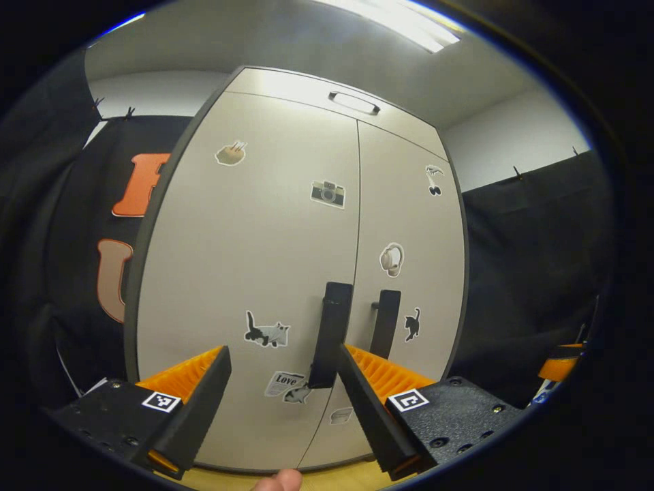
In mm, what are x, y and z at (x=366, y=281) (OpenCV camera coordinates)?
(56, 56, 295)

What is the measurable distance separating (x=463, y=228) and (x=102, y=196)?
3.702ft

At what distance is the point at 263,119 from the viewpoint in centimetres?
29.3

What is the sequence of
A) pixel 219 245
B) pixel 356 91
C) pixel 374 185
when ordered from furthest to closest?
pixel 356 91, pixel 374 185, pixel 219 245

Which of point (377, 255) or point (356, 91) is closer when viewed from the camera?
point (377, 255)

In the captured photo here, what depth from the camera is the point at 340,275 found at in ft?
0.92

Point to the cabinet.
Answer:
(232, 273)

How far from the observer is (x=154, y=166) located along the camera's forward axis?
1.923 ft

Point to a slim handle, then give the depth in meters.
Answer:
(353,102), 0.387 meters

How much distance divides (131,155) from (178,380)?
38.63 inches

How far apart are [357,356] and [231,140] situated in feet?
1.11

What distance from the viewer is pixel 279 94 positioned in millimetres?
324

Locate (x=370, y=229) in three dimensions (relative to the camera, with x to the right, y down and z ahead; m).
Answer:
(0.064, -0.026, 0.316)

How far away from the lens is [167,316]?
0.19 meters

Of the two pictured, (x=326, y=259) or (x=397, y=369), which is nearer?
(x=397, y=369)

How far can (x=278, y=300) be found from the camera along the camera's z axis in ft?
0.80

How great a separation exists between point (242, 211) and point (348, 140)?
0.776 feet

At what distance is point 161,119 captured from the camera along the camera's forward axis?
629 mm

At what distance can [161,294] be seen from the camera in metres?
0.19
